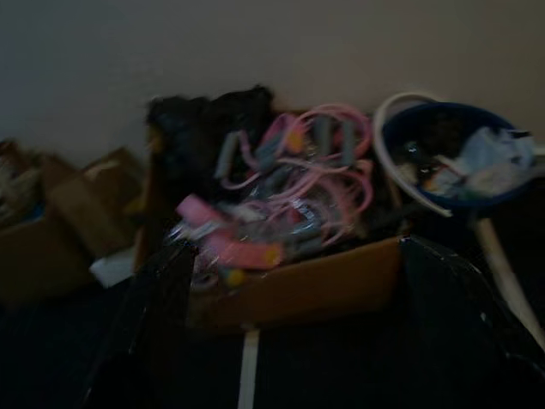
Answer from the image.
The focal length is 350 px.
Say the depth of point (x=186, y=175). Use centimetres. Roughly 76.2 centimetres.
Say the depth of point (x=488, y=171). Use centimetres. Roughly 70.8 centimetres.
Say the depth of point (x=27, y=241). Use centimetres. Roughly 85.2 centimetres.
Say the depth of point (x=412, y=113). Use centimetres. Roughly 79.8 centimetres.
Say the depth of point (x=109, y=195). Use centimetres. Roughly 87.8 centimetres.
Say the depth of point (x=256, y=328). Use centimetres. Roughly 86.5 centimetres.
